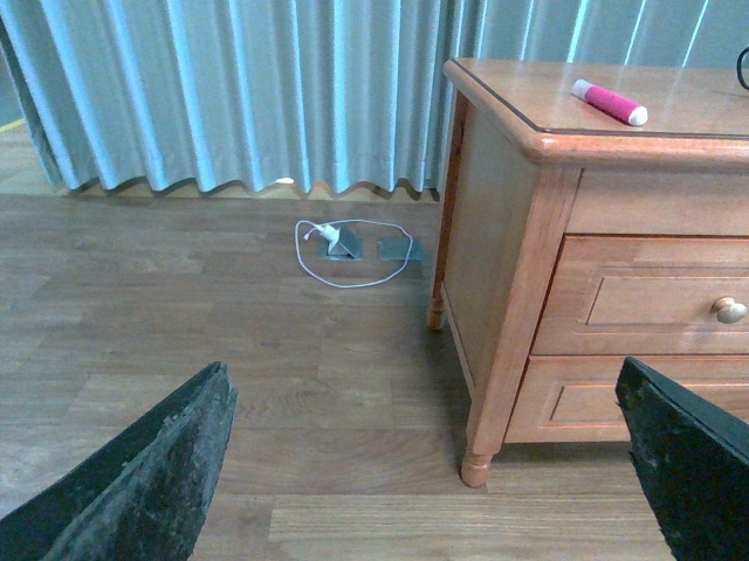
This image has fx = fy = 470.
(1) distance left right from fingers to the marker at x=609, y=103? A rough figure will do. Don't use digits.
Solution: Right: twenty centimetres
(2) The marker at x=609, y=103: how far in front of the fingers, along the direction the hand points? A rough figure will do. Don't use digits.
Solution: Thirty-seven centimetres
